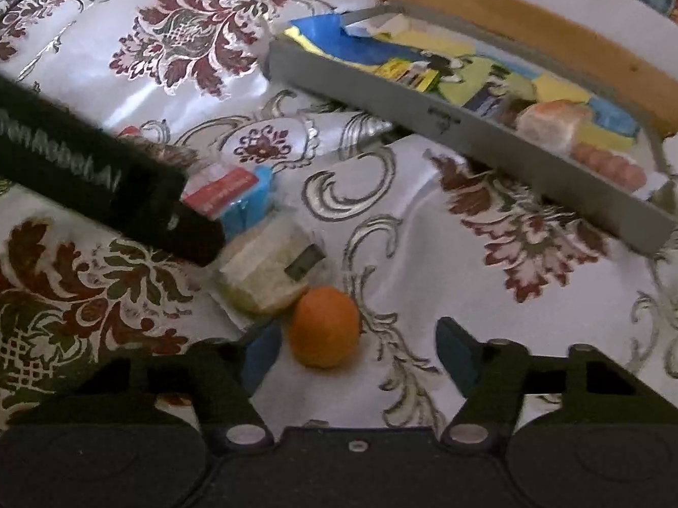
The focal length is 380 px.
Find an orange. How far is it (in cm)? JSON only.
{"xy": [324, 328], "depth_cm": 16.6}
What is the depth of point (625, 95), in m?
0.351
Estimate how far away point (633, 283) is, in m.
0.191
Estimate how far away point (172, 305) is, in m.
0.178
